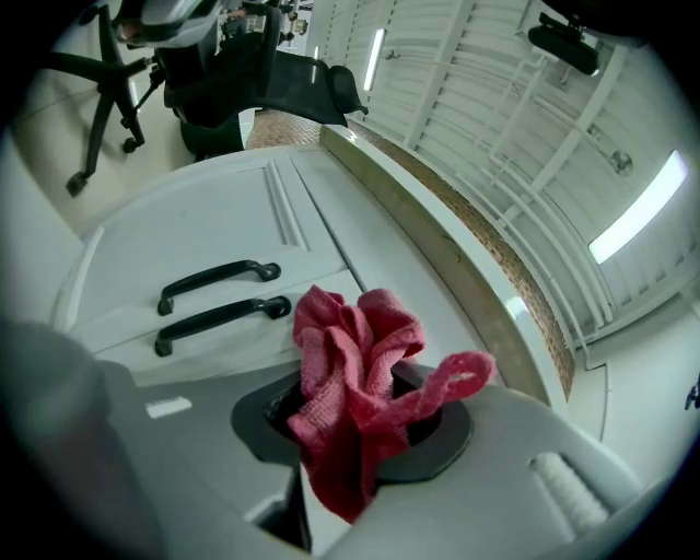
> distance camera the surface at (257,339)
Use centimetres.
11.1 cm
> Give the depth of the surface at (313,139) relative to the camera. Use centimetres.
155.2 cm
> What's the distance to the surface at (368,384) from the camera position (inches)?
2.7 in
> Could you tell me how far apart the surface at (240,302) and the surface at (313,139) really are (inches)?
85.9 in
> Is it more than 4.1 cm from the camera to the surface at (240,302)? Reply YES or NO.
YES
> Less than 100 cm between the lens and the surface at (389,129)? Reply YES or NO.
NO
